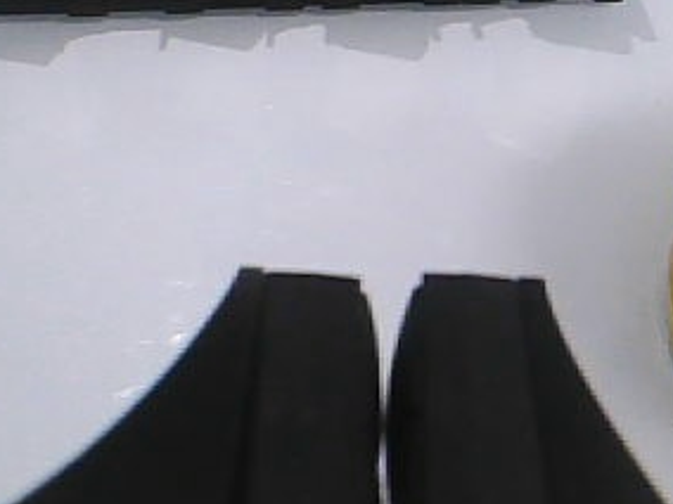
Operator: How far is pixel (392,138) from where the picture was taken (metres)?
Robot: 0.600 metres
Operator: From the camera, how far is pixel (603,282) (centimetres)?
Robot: 51.7 centimetres
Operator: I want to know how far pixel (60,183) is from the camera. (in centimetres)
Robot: 58.3 centimetres
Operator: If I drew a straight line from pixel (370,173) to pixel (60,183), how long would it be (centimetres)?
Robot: 15.4 centimetres
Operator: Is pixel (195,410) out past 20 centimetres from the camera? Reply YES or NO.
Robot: NO
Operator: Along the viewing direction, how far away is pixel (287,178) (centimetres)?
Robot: 57.9 centimetres
